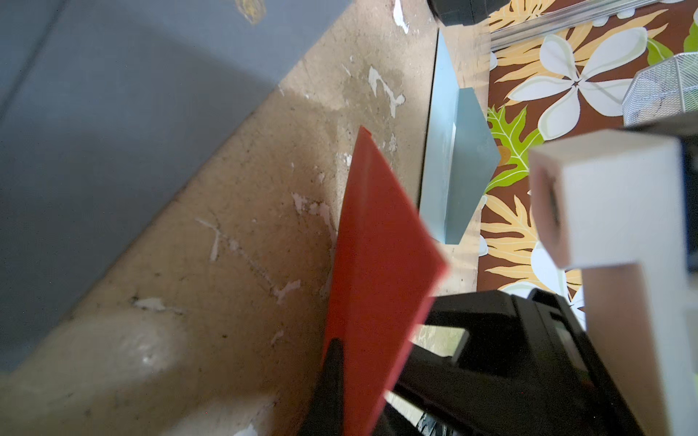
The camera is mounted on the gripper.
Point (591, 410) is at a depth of 8cm.
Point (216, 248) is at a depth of 9cm.
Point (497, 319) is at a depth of 11cm.
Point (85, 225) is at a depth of 6cm.
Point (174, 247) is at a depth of 8cm.
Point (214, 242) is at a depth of 9cm.
